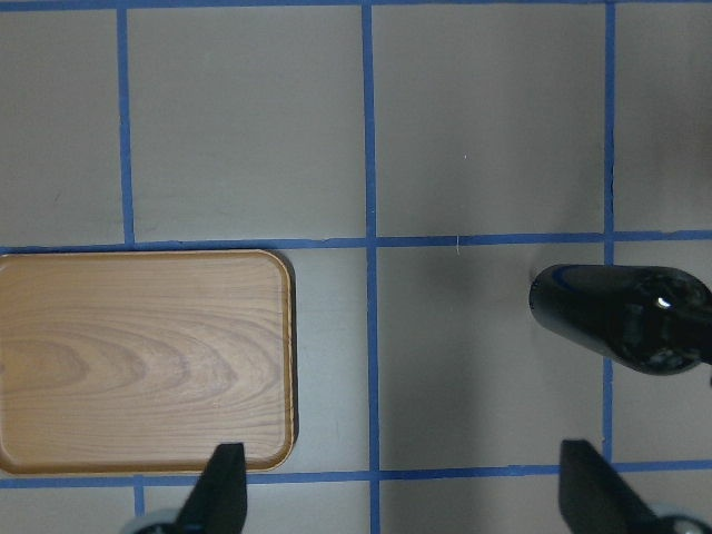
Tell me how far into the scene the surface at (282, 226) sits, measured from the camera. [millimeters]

522 mm.

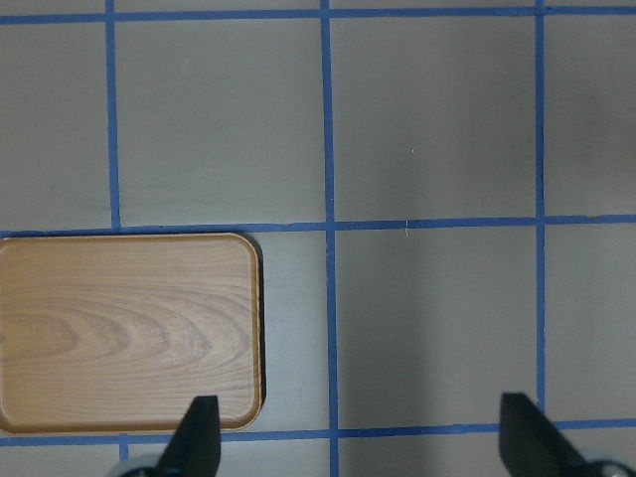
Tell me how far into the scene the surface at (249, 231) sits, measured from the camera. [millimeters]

528 mm.

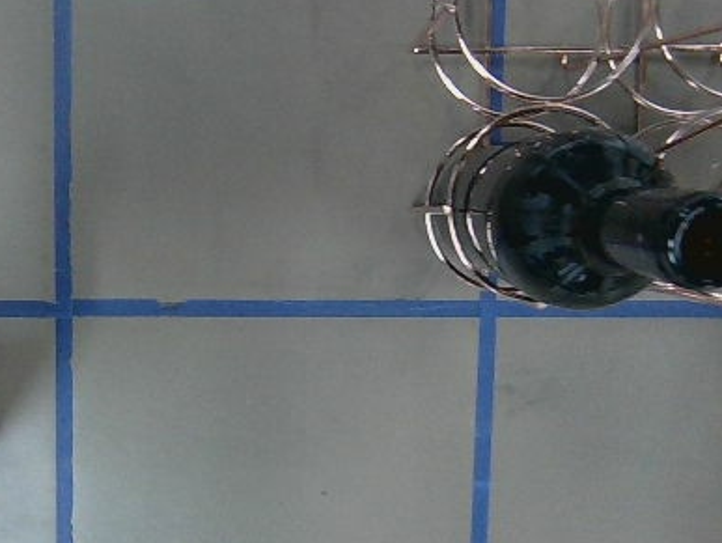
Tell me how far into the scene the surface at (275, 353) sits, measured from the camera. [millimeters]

498 mm.

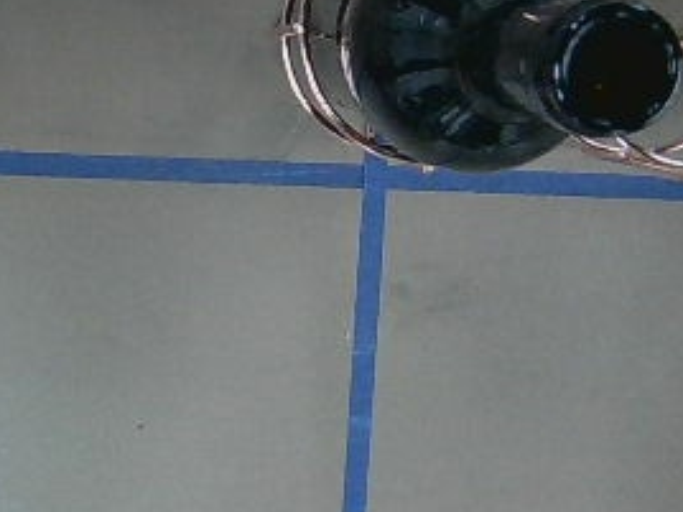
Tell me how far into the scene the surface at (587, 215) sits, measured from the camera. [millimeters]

509 mm.

